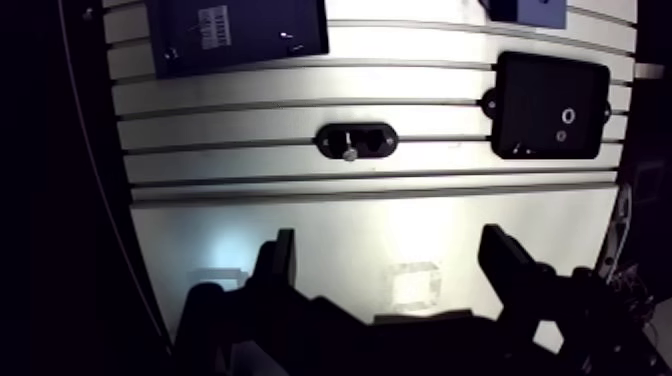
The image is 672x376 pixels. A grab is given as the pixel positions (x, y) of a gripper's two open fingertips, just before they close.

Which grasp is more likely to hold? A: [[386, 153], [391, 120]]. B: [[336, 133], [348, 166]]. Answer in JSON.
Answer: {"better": "B", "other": "slips"}

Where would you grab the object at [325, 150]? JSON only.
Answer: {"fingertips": [[356, 128], [356, 167]]}

